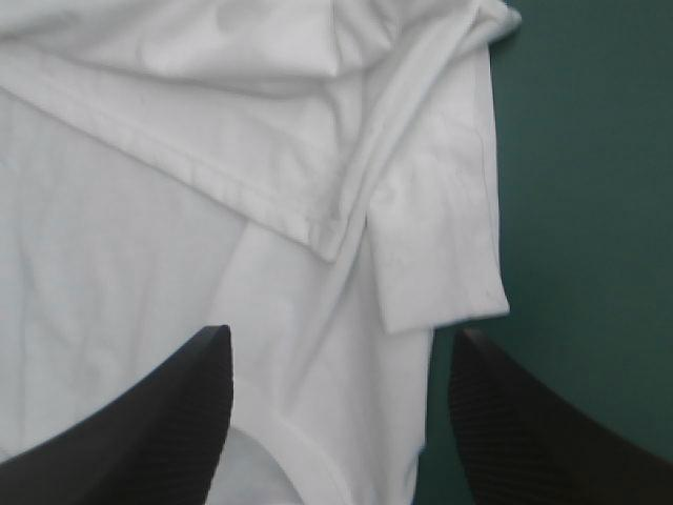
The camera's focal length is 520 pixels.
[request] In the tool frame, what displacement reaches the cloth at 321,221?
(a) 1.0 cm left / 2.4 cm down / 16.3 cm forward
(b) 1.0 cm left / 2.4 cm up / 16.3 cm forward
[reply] (a) 1.0 cm left / 2.4 cm down / 16.3 cm forward
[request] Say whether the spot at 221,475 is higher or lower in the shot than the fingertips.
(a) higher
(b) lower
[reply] (b) lower
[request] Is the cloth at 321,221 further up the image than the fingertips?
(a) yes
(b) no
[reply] (a) yes
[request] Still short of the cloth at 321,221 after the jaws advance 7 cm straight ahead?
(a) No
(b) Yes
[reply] (b) Yes
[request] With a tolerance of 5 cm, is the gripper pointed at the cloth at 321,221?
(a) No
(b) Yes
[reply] (b) Yes
